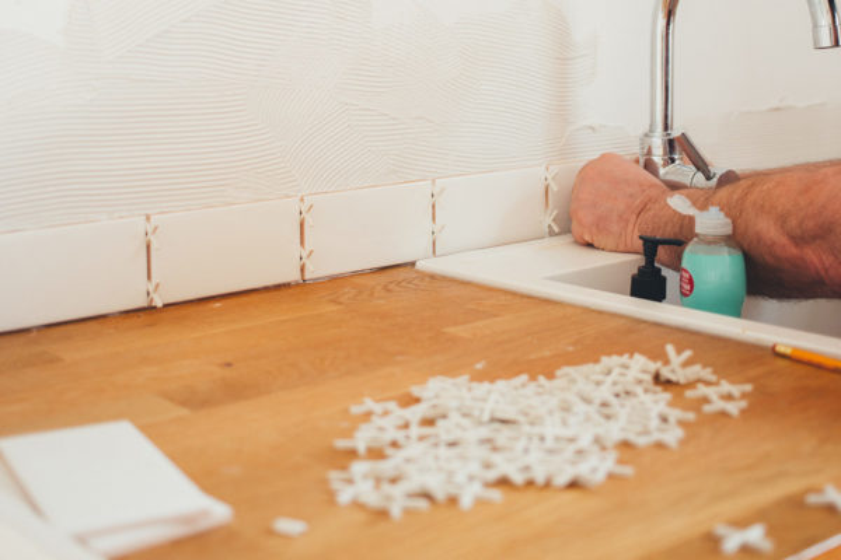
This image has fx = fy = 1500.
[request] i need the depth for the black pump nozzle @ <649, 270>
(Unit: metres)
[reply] 1.433
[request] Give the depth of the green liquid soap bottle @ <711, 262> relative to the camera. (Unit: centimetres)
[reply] 137.6
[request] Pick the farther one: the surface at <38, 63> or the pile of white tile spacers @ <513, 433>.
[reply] surface at <38, 63>
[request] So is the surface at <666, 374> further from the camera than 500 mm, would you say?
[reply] Yes.
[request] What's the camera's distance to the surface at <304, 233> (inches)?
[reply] 57.7
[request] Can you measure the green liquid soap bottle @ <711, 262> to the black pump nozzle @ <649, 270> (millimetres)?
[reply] 75
